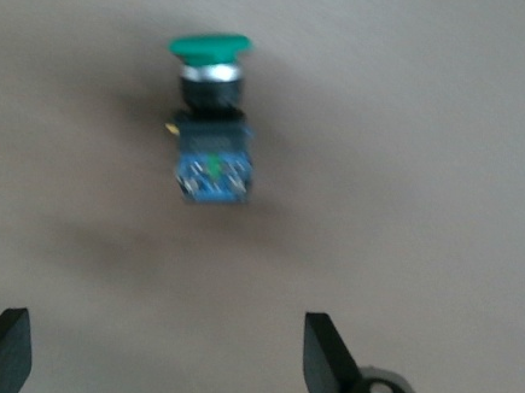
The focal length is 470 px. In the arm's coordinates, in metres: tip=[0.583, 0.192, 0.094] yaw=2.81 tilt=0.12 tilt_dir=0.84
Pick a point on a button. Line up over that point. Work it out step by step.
Button: at (210, 118)
Where the gripper would land: (189, 221)
Gap right in the image: about 0.013 m
Gap up in the image: about 0.061 m
Image right, in the arm's axes = (cos(yaw), sin(yaw)) = (cos(2.81), sin(2.81)) = (-0.946, 0.326)
Image up, in the arm's axes = (-sin(yaw), cos(yaw)) = (-0.326, -0.946)
Move = gap right * image right + gap up * image up = 0.013 * (-0.946, 0.326) + 0.061 * (-0.326, -0.946) = (-0.032, -0.053) m
Target = tip + move = (0.583, 0.192) + (-0.032, -0.053) = (0.551, 0.139) m
Distance to move = sqrt((-0.032)^2 + (-0.053)^2) = 0.062 m
Already lined up (within 0.02 m)? 0.062 >= 0.02, so no
